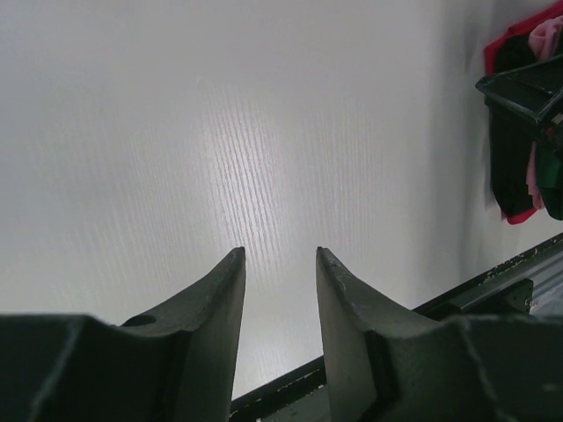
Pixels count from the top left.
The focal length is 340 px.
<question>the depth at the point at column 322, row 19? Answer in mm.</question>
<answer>roughly 279 millimeters</answer>
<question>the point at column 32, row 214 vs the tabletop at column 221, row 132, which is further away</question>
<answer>the tabletop at column 221, row 132</answer>
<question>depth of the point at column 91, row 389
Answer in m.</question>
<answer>roughly 0.036 meters</answer>
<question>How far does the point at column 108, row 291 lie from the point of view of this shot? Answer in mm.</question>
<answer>roughly 247 millimeters</answer>
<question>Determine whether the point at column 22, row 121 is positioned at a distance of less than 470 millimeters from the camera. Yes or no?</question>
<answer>yes</answer>
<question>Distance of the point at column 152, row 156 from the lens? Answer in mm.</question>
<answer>roughly 241 millimeters</answer>
